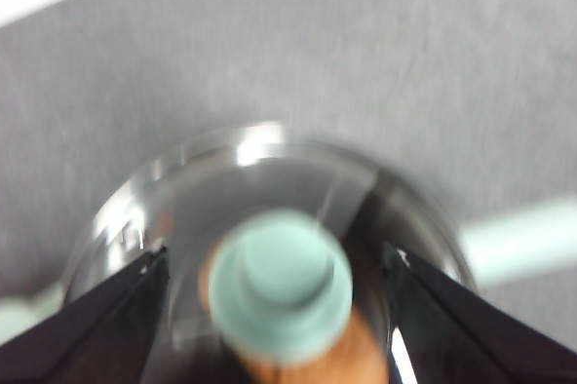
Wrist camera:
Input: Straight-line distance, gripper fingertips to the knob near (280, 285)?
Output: Approximately 1.5 cm
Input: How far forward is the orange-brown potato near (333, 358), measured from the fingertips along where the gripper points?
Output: Approximately 2.8 cm
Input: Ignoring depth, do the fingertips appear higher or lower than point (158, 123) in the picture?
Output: Lower
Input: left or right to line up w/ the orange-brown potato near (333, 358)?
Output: Right
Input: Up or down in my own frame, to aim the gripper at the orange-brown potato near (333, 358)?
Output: Down
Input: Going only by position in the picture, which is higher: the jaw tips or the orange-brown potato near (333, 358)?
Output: The jaw tips
